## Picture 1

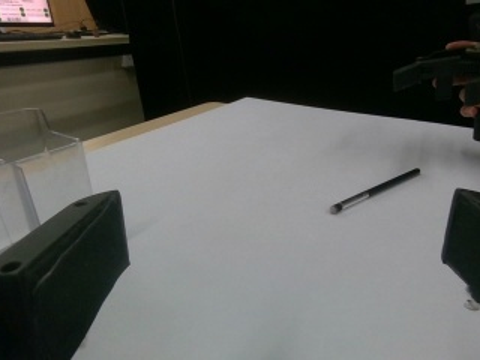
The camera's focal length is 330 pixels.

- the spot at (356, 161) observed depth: 41.4 centimetres
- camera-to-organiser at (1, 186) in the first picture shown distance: 19.2 centimetres
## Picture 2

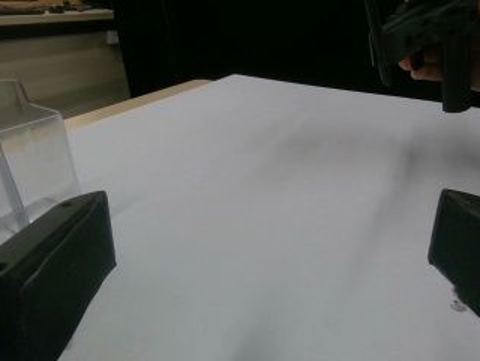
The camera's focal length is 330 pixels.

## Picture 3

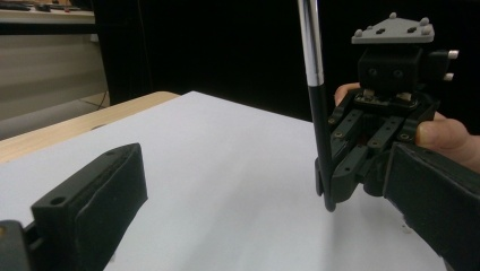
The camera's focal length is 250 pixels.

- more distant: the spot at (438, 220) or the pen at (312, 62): the pen at (312, 62)
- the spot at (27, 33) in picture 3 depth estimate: 91.5 centimetres
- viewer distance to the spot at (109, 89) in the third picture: 134.7 centimetres
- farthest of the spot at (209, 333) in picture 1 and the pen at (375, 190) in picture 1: the pen at (375, 190) in picture 1
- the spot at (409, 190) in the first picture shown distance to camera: 34.6 centimetres
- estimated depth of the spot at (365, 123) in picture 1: 55.7 centimetres
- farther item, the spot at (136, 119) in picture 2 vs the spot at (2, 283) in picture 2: the spot at (136, 119) in picture 2
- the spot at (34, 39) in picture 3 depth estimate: 130.5 centimetres
